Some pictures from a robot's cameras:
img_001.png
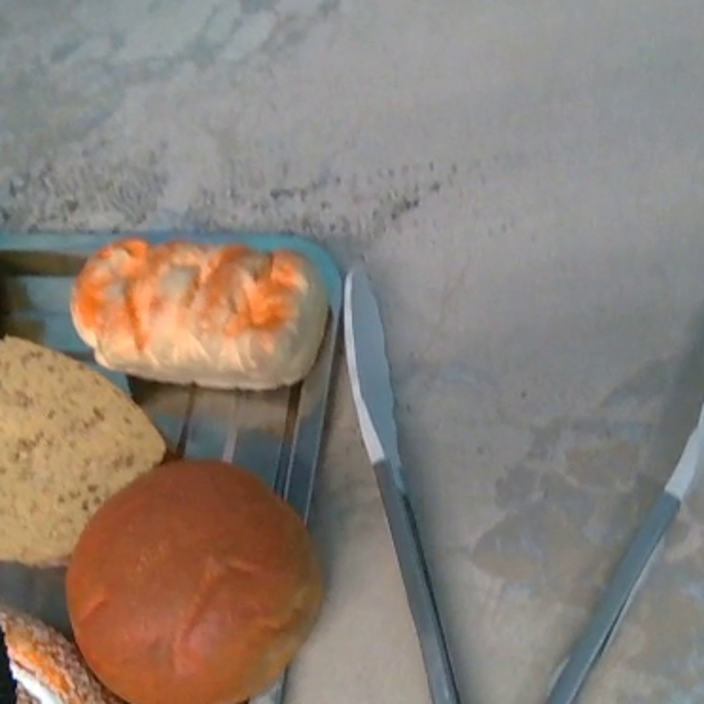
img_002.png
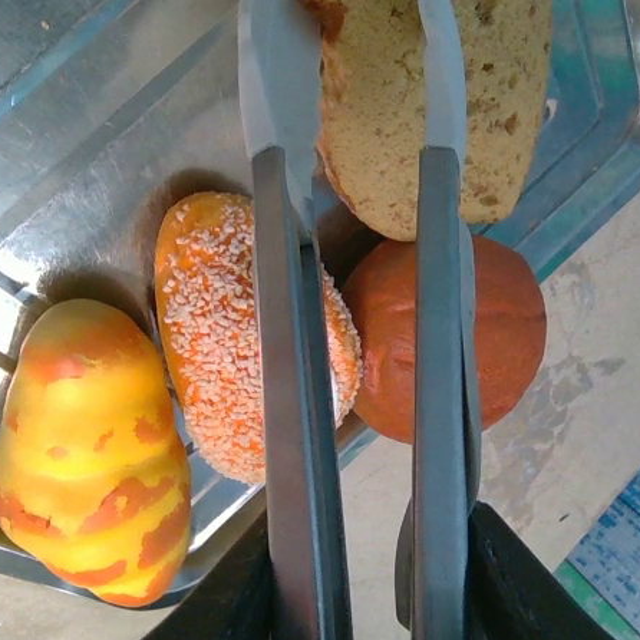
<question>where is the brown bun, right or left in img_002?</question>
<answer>right</answer>
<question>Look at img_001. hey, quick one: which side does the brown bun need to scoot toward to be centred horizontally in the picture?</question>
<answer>right</answer>
